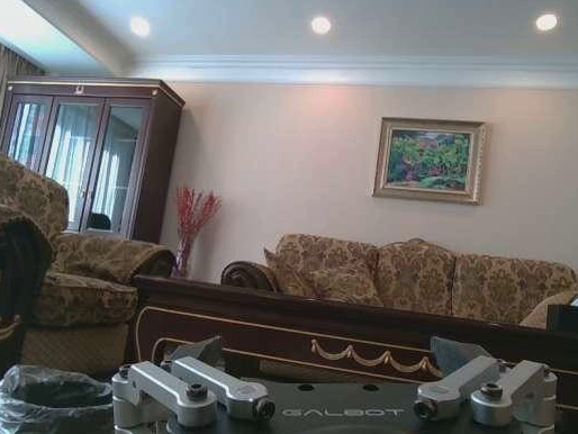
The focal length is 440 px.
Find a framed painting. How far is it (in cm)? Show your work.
Location: (430, 157)
Edges: (378, 154), (481, 163)
Size in the image = √((481 - 378)² + (163 - 154)²) = 103 px
Physical size ≈ 79.9 cm
Distance from the camera = focal length × physical size / size in the image = 440 × 79.9 / 103 = 341.3 cm
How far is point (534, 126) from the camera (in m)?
3.356
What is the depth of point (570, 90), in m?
3.336
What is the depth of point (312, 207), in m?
3.661
